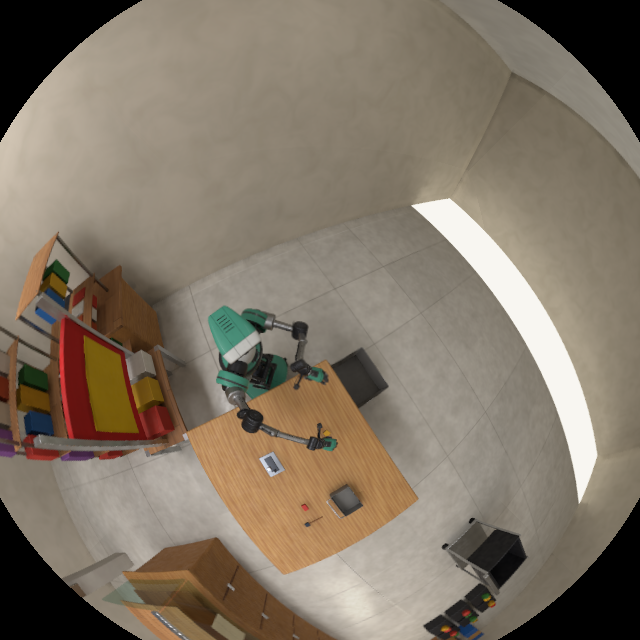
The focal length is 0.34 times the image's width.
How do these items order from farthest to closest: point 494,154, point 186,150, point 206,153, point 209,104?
point 494,154 → point 206,153 → point 186,150 → point 209,104

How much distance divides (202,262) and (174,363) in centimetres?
137.1

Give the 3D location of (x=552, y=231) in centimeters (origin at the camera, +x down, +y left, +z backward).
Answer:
(-190.3, -500.0, -254.0)

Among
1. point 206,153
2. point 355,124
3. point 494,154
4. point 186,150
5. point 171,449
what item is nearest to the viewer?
point 186,150

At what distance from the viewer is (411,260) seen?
3347 millimetres

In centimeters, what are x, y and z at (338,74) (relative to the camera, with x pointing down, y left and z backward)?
(-250.1, -18.8, -122.7)

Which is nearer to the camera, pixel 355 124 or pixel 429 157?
pixel 355 124

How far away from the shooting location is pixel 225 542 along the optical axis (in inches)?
55.87

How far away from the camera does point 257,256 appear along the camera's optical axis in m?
3.079

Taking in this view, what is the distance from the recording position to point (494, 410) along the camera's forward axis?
2.356m

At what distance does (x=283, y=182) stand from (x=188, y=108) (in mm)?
1460

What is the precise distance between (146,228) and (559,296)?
7.530 metres

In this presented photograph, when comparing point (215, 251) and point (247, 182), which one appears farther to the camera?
point (215, 251)

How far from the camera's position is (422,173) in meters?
3.302

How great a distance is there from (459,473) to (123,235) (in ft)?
15.922

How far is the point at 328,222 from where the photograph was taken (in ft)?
11.067

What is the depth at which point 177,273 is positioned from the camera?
2.474 meters

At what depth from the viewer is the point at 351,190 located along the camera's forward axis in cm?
296.6

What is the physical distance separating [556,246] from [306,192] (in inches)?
209.53

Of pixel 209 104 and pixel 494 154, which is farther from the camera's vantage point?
pixel 494 154

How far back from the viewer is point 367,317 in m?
2.806

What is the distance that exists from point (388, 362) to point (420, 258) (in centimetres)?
197.9

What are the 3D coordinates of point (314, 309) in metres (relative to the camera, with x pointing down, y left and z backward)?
(-0.133, 0.069, -2.784)
